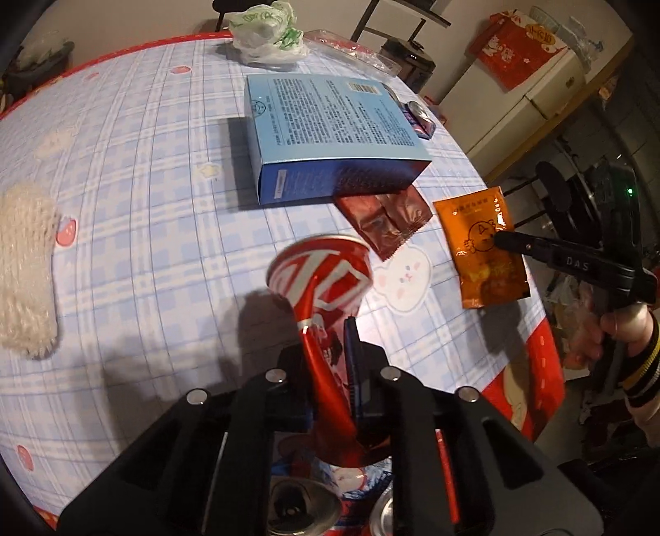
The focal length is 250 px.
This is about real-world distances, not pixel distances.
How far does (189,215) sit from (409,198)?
189 millimetres

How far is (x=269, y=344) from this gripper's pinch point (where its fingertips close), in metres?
0.042

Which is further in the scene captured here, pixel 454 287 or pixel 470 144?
pixel 470 144

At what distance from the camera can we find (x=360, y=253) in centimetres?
11.3

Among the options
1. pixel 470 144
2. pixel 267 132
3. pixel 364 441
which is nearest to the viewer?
pixel 364 441

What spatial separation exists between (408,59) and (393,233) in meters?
1.115

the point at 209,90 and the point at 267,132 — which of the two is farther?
the point at 209,90

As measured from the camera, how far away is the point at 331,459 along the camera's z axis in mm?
71

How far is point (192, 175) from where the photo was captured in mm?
169

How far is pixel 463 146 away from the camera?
55.12 inches

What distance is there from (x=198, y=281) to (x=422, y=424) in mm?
143

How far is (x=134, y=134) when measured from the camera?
6.37 inches

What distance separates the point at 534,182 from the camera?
234.7 cm

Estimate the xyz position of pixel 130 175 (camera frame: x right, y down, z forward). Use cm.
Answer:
(-16.3, -7.3, 14.9)

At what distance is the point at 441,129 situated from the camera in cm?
34.4

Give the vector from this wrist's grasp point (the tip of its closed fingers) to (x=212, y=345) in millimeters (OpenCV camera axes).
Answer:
(-70, 13, 3)

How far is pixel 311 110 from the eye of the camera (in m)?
0.158

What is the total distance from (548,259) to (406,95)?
14.05 inches

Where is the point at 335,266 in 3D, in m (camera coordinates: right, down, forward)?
(0.002, 0.001, 0.106)

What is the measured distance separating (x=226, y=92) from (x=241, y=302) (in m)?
0.234

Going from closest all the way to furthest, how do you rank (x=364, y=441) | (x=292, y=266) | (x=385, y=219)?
(x=364, y=441) < (x=292, y=266) < (x=385, y=219)

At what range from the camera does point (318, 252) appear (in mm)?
105

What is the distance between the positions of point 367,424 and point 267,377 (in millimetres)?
35

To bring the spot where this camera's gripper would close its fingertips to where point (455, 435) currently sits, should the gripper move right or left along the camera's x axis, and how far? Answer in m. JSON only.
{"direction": "right", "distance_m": 0.036}

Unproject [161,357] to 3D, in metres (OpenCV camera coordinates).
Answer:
(-0.099, 0.055, 0.119)

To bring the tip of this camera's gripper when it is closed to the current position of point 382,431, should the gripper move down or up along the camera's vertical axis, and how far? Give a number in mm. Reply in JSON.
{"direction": "down", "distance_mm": 20}

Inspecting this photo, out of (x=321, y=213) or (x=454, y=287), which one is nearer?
(x=321, y=213)
